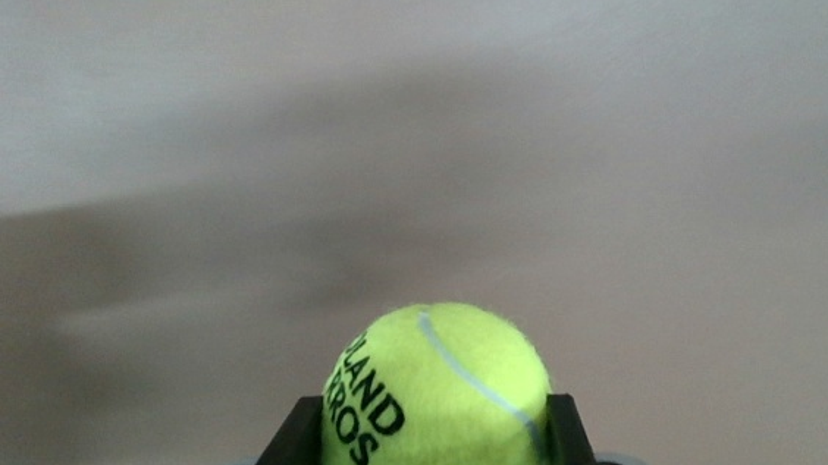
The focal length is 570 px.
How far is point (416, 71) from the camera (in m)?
0.374
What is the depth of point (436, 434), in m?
0.132
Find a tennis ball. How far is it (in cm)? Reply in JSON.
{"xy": [435, 458], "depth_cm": 13.1}
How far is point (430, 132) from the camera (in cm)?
38.5
